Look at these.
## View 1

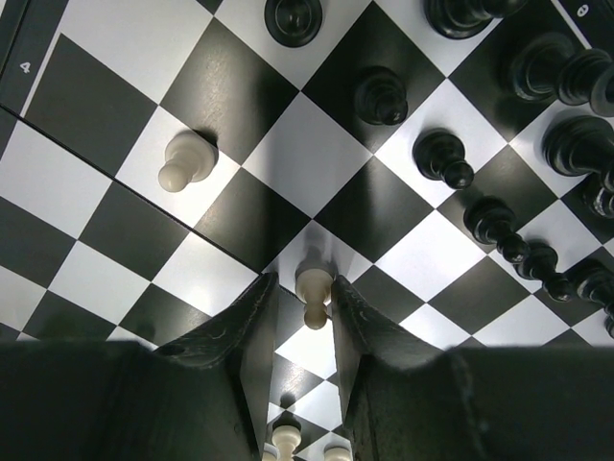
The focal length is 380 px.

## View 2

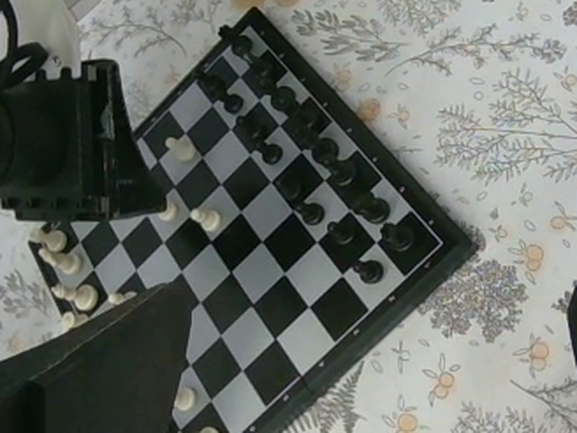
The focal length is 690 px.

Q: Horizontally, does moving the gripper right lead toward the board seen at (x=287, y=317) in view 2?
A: no
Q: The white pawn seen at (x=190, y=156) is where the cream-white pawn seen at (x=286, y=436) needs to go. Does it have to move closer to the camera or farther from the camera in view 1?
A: closer
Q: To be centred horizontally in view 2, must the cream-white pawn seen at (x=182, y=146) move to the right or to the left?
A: right
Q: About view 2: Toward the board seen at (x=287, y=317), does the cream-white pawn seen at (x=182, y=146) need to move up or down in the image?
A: down
